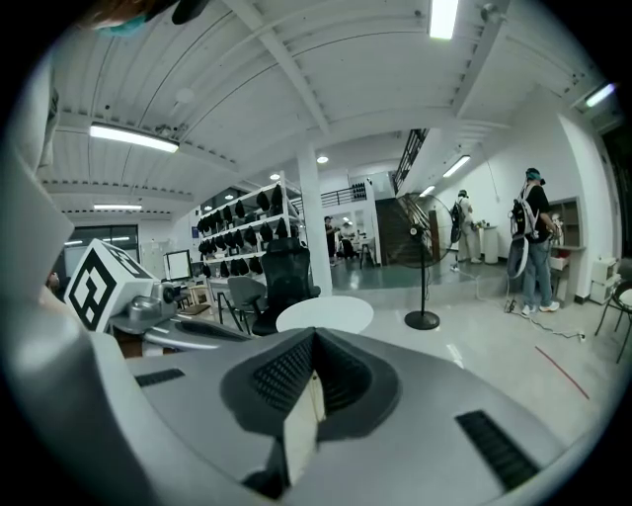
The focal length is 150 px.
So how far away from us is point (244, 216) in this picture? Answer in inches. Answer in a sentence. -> Seen from the camera, point (244, 216) lies at a depth of 84.1 inches.
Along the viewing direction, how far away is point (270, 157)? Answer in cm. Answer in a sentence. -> The distance between the lens and point (270, 157) is 229.2 centimeters.
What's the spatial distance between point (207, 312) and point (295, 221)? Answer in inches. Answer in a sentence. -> The real-world distance between point (207, 312) and point (295, 221) is approximately 93.9 inches.
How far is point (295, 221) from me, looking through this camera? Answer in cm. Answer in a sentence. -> Point (295, 221) is at a depth of 204.4 centimeters.
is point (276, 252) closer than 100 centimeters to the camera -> no
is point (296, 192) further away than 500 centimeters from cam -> no
